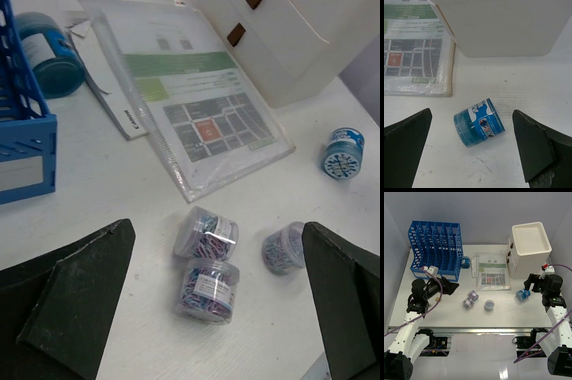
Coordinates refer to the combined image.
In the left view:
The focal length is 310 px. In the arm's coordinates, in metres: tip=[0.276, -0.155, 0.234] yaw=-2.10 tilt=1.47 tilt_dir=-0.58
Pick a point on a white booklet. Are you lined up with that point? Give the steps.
White booklet: pixel (119, 119)
Going straight down, the gripper lands at: (125, 313)
Offset right in the image: about -0.054 m
Offset up in the image: about 0.231 m
Image right, in the arm's axes = (cos(yaw), sin(yaw)) = (cos(-2.10), sin(-2.10)) = (-0.505, -0.863)
Image up, in the arm's axes = (-sin(yaw), cos(yaw)) = (0.863, -0.505)
Move = offset right * image right + offset up * image up = -0.054 * (-0.505, -0.863) + 0.231 * (0.863, -0.505) = (0.227, -0.070) m
New position = tip + move = (0.276, -0.155) + (0.227, -0.070) = (0.503, -0.225) m
Length of the move = sqrt(0.227^2 + (-0.070)^2) = 0.238 m
Lined up (within 0.02 m)? 0.238 >= 0.02, so no
